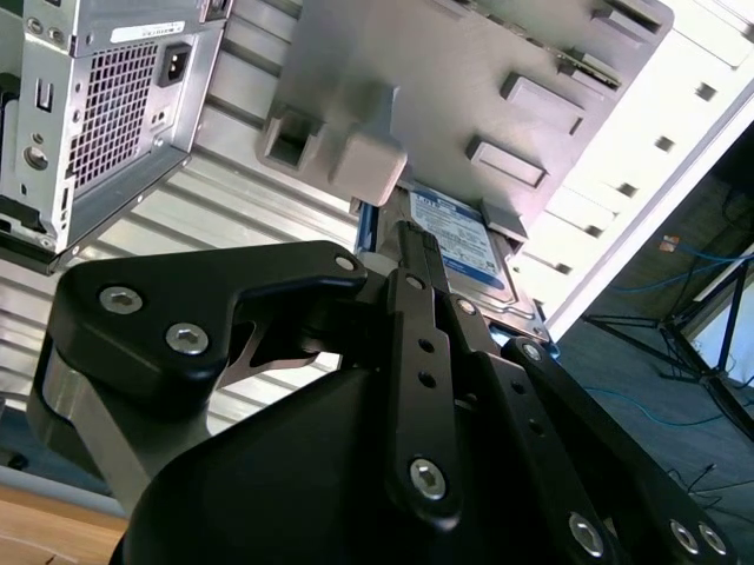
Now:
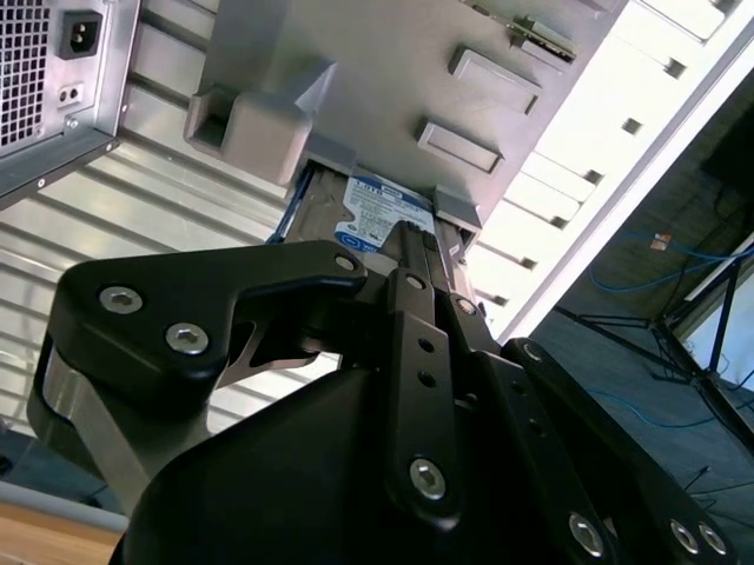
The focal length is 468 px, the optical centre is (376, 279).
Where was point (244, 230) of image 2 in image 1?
[303, 238]
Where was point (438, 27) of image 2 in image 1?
[494, 56]
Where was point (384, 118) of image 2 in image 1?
[439, 137]
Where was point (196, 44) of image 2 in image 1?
[268, 69]
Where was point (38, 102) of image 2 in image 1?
[138, 127]
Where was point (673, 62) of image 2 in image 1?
[704, 87]
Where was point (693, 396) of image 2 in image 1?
[701, 394]
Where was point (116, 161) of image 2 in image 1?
[187, 175]
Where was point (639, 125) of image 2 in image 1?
[671, 143]
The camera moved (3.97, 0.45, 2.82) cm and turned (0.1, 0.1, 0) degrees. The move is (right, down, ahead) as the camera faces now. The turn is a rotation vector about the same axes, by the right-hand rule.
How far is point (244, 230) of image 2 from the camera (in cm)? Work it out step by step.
Match in image 1: (303, 238)
Lens distortion: small
Without the rotation = (303, 238) rotated by (-0.1, -0.1, 0) degrees = (302, 239)
Shift in x = 302 - 244 = 58 px
Pixels from centre = 302 - 376 = -74 px
Depth = (focal length * move right - pixels from centre * move ahead) / shift = (468 * 3.97 - (-74) * 2.82) / 58 = (1857.96 - (-208.68)) / 58 = 2066.64 / 58 = 35.6 cm
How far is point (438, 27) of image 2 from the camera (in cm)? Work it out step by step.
Match in image 1: (494, 56)
Lens distortion: small
Without the rotation = (494, 56) rotated by (-0.1, -0.1, 0) degrees = (493, 57)
Shift in x = 493 - 438 = 55 px
Pixels from centre = 493 - 376 = 117 px
Depth = (focal length * move right - pixels from centre * move ahead) / shift = (468 * 3.97 - 117 * 2.82) / 55 = (1857.96 - 329.94) / 55 = 1528.02 / 55 = 27.8 cm
